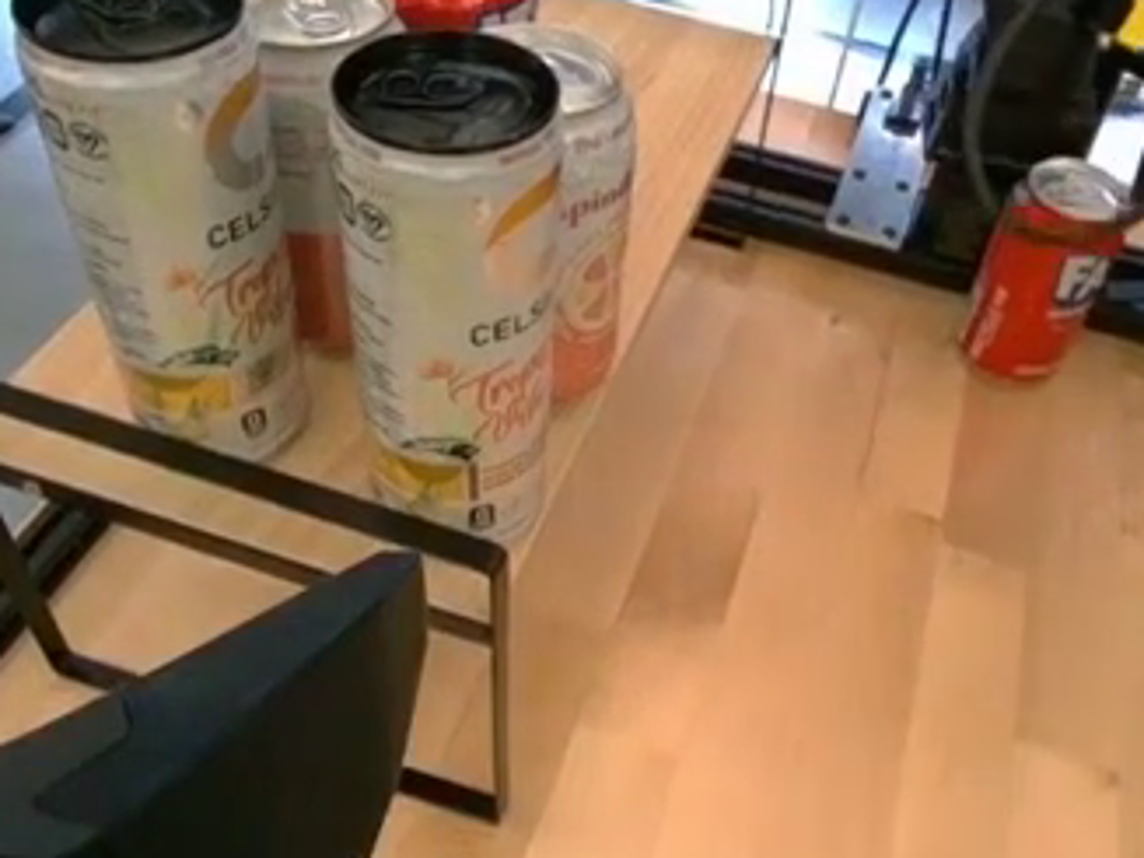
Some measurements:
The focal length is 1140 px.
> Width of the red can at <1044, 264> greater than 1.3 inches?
Yes
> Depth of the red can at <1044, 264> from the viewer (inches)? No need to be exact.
24 inches
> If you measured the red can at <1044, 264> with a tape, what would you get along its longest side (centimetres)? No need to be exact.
13 centimetres
